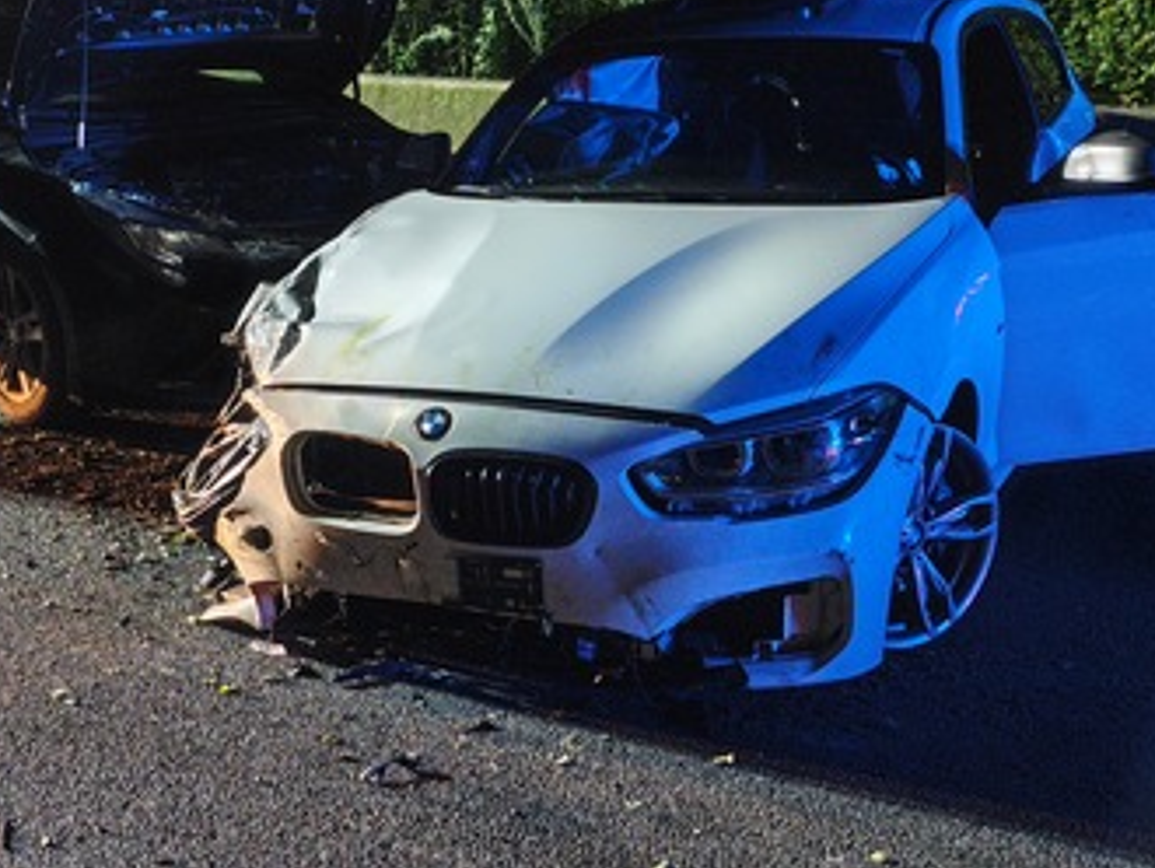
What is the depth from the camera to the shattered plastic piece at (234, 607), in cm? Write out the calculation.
Edges: (198, 613), (282, 613)
True size across the view ~ 21.7 cm
Size in the image = 282 - 198 = 84 px
Focal length ~ 2310 px
Depth = focal length * true size / size in the image = 2310 * 21.7 / 84 = 596.8 cm
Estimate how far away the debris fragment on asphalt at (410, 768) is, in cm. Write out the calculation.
Edges: (360, 779), (446, 770)
True size across the view ~ 18.6 cm
Size in the image = sqrt((446 - 360)**2 + (779 - 770)**2) = 86 px
Depth = focal length * true size / size in the image = 2310 * 18.6 / 86 = 499.6 cm
